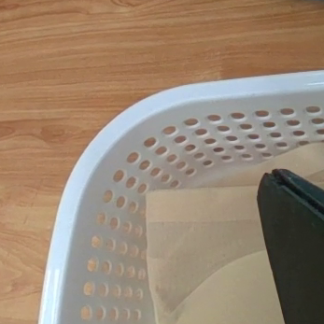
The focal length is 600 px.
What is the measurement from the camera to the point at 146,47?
399 mm

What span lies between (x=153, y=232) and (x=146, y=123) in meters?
0.055

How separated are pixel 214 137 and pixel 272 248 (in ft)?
0.573

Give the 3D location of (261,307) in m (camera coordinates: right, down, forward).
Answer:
(0.045, 0.067, 0.293)

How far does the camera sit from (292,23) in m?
0.369

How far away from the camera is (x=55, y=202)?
1.301 ft

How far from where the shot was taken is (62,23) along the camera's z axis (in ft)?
1.396

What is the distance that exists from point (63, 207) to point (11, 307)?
131mm

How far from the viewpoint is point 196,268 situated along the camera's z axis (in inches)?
11.72

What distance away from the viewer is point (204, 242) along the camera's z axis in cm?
30.0

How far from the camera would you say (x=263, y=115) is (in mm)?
293

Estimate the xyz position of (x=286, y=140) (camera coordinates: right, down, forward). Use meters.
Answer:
(0.062, -0.012, 0.316)

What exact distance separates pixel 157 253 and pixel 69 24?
0.198 m

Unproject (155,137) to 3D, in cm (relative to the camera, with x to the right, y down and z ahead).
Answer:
(-0.4, -1.2, 30.1)

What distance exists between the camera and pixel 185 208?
305 mm

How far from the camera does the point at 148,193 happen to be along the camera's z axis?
0.312m

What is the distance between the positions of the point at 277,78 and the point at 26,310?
8.74 inches

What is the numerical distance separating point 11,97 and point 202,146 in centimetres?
17.2
